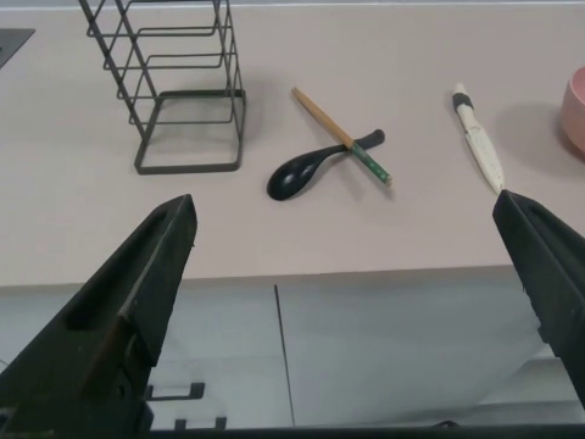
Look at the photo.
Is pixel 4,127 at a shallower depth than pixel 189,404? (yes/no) Yes.
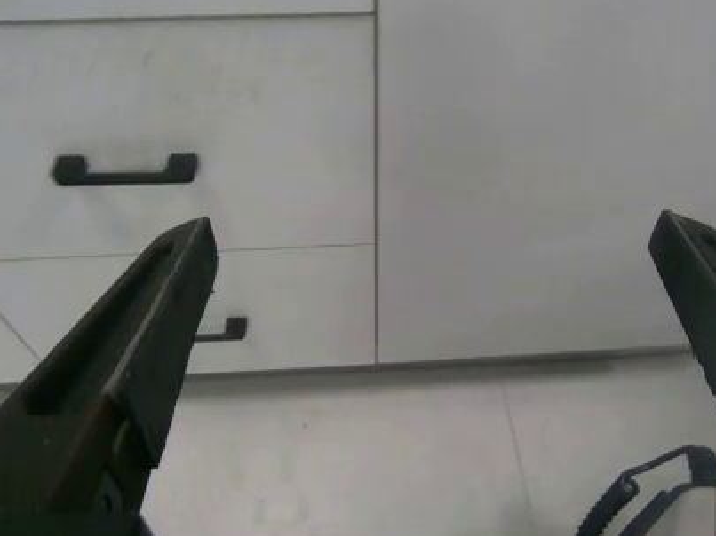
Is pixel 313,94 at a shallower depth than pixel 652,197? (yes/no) Yes.
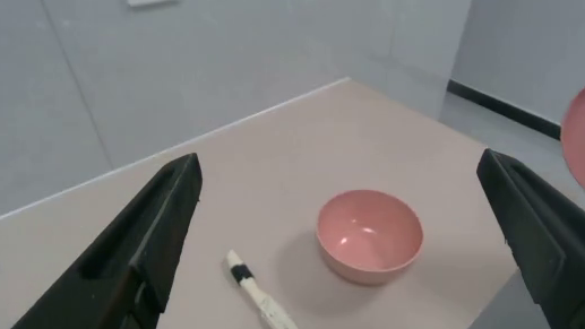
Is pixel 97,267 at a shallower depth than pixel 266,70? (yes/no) Yes.
